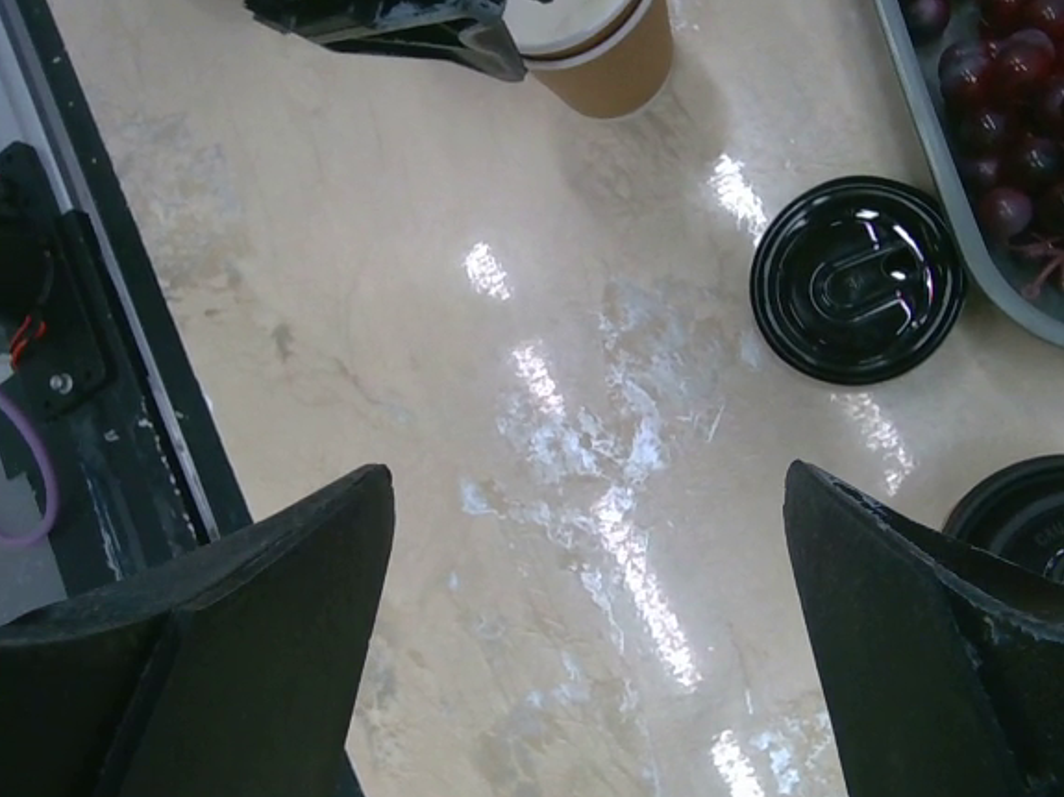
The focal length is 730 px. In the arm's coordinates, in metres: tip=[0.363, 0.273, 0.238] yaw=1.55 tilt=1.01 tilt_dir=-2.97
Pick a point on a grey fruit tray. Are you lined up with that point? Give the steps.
Grey fruit tray: pixel (1033, 309)
Where the gripper would land if it went straight down: (720, 474)
Error right in the picture ≈ 0.125 m
Error up in the picture ≈ 0.062 m
Picture right, in the arm's axes = (cos(yaw), sin(yaw)) = (cos(1.55), sin(1.55)) = (0.021, 1.000)
Picture up, in the arm's axes = (-sin(yaw), cos(yaw)) = (-1.000, 0.021)
Move = error right × picture right + error up × picture up = 0.125 × (0.021, 1.000) + 0.062 × (-1.000, 0.021) = (-0.059, 0.126) m
Goal = tip + move = (0.363, 0.273) + (-0.059, 0.126) = (0.304, 0.399) m
Distance to move = √((-0.059)² + 0.126²) = 0.139 m
Lined up (within 0.02 m)? 0.139 ≥ 0.02, so no
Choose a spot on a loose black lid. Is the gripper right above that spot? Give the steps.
Loose black lid: pixel (857, 280)
Where the gripper would land if it went straight down: (720, 474)
Error right in the picture ≈ 0.066 m
Error up in the picture ≈ 0.087 m
Picture right, in the arm's axes = (cos(yaw), sin(yaw)) = (cos(1.55), sin(1.55)) = (0.021, 1.000)
Picture up, in the arm's axes = (-sin(yaw), cos(yaw)) = (-1.000, 0.021)
Move = error right × picture right + error up × picture up = 0.066 × (0.021, 1.000) + 0.087 × (-1.000, 0.021) = (-0.086, 0.068) m
Goal = tip + move = (0.363, 0.273) + (-0.086, 0.068) = (0.277, 0.341) m
Distance to move = √((-0.086)² + 0.068²) = 0.110 m
Lined up (within 0.02 m)? 0.110 ≥ 0.02, so no
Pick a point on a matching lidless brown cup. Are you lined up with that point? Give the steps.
Matching lidless brown cup: pixel (607, 30)
Where the gripper would land if it went straight down: (720, 474)
Error right in the picture ≈ -0.030 m
Error up in the picture ≈ 0.178 m
Picture right, in the arm's axes = (cos(yaw), sin(yaw)) = (cos(1.55), sin(1.55)) = (0.021, 1.000)
Picture up, in the arm's axes = (-sin(yaw), cos(yaw)) = (-1.000, 0.021)
Move = error right × picture right + error up × picture up = -0.030 × (0.021, 1.000) + 0.178 × (-1.000, 0.021) = (-0.179, -0.026) m
Goal = tip + move = (0.363, 0.273) + (-0.179, -0.026) = (0.184, 0.247) m
Distance to move = √((-0.179)² + (-0.026)²) = 0.181 m
Lined up (within 0.02 m)? 0.181 ≥ 0.02, so no
